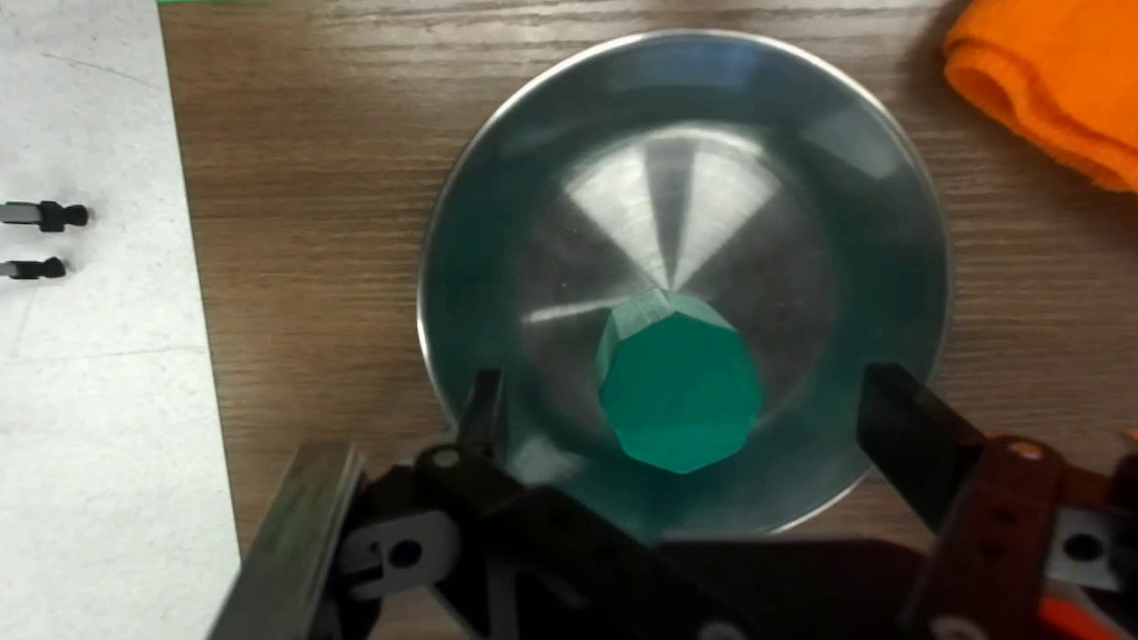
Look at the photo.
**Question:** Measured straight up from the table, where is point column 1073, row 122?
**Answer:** Around 1.7 cm

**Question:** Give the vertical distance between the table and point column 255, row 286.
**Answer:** Around 0.0 cm

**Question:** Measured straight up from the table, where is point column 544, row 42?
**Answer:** Around 0.0 cm

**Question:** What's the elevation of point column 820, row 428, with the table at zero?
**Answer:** Around 2.0 cm

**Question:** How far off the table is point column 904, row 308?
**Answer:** Around 2.3 cm

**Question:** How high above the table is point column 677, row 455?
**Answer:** Around 5.1 cm

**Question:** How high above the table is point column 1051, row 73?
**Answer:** Around 2.2 cm

